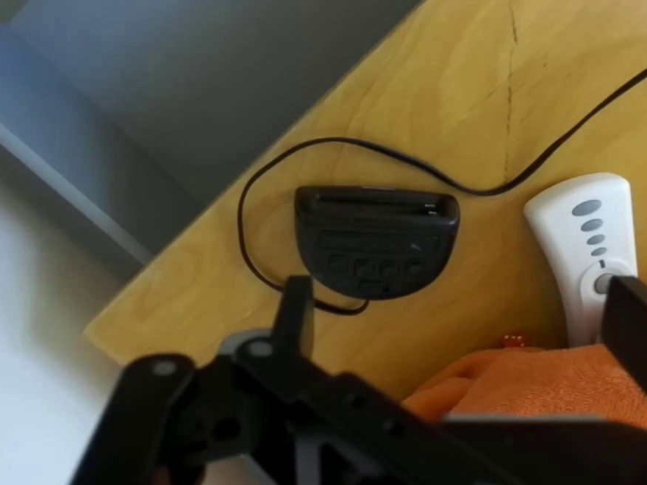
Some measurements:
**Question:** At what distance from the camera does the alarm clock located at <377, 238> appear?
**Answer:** 310 millimeters.

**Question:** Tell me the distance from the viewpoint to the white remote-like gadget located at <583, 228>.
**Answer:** 316 millimeters.

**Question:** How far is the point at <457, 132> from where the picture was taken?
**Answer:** 328 millimeters.

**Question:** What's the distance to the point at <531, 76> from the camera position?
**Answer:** 317 millimeters.

